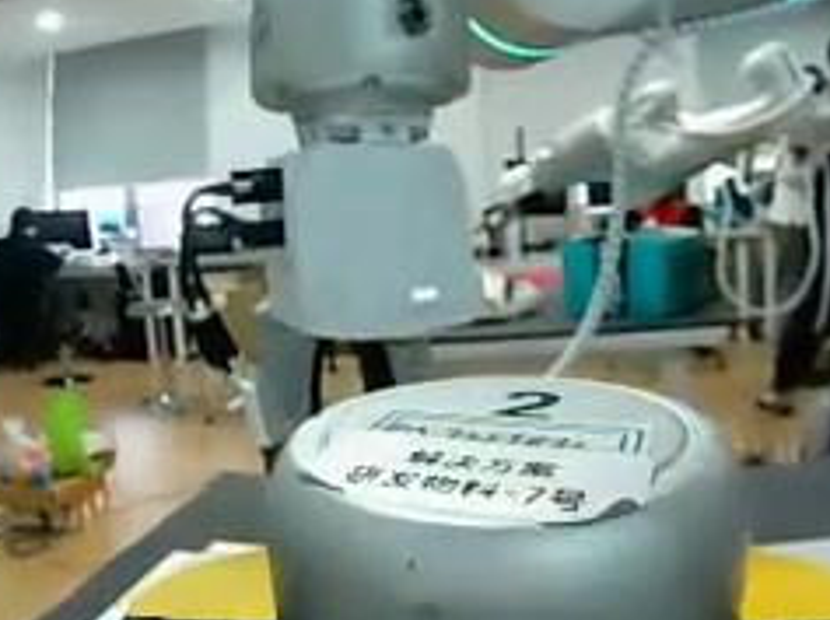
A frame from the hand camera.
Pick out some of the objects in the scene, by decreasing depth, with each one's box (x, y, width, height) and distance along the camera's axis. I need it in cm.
computer monitor: [35, 210, 60, 39], 462.3 cm
green bottle: [42, 382, 49, 98], 212.9 cm
teal box: [560, 238, 63, 81], 149.8 cm
teal box: [623, 228, 91, 94], 142.5 cm

